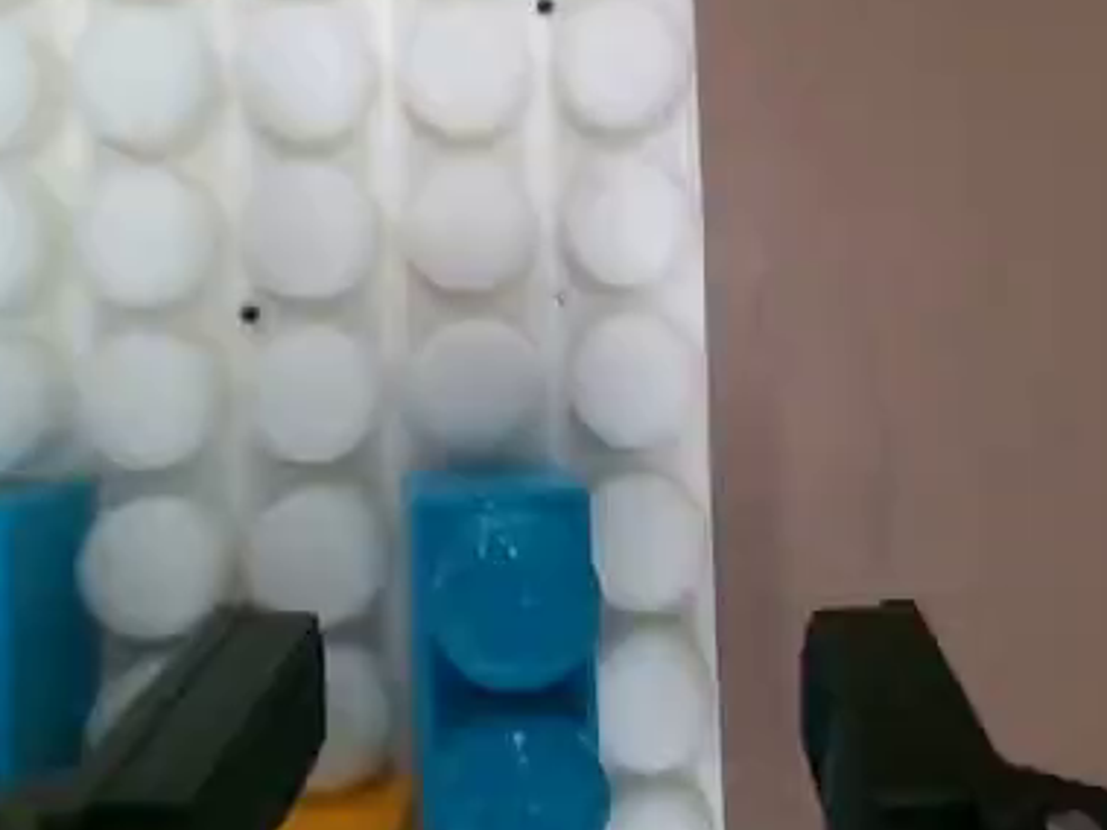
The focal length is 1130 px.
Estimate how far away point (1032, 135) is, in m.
0.266
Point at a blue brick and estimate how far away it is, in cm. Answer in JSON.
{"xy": [503, 702], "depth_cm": 18.2}
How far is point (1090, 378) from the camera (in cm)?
26.6
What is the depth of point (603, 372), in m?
0.222
